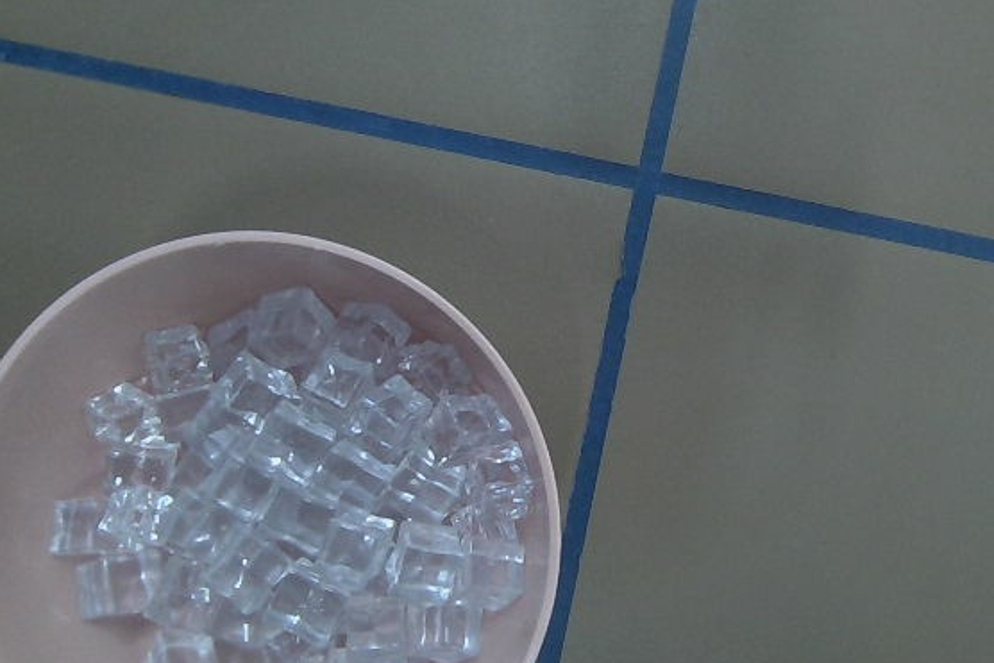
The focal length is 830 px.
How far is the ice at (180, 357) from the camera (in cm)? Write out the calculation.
True size: about 2.4 cm
Edge pixels: (145, 363), (208, 353)
Size in the image = sqrt((208 - 145)^2 + (363 - 353)^2) = 64 px
Distance = focal length * true size / size in the image = 830 * 2.4 / 64 = 31.1 cm
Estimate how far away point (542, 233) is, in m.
0.367
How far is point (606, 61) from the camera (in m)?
0.366
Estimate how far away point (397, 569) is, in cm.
31.3
